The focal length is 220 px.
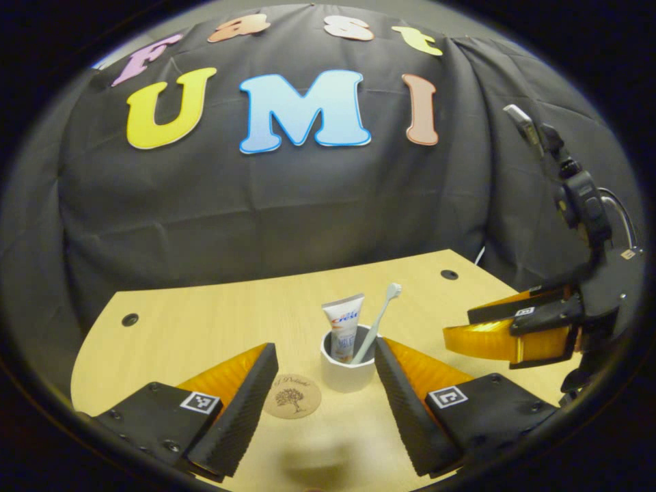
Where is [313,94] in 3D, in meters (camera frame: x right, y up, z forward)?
(-0.043, 0.594, 0.583)

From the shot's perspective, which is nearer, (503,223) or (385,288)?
(385,288)

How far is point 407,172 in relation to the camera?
76.7 centimetres

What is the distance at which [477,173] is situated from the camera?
80.0 centimetres

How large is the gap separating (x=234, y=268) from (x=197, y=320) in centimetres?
30.7

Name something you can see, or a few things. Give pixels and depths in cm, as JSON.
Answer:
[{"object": "desk", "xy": [205, 329], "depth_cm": 44.0}]

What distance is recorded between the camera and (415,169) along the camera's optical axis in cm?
77.1

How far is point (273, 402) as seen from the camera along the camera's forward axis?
275 millimetres

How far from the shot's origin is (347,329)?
0.863 ft

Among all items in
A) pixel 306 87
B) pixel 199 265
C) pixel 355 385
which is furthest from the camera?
pixel 199 265

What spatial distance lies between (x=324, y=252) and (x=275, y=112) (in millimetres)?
597

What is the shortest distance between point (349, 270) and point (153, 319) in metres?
0.643

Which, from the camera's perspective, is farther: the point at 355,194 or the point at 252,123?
the point at 355,194

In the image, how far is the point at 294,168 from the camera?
0.680 m

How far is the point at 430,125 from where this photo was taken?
0.678 meters

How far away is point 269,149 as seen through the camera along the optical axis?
63.8 cm

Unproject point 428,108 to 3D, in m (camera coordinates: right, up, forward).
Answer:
(0.406, 0.625, 0.645)

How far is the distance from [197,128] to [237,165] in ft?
0.746
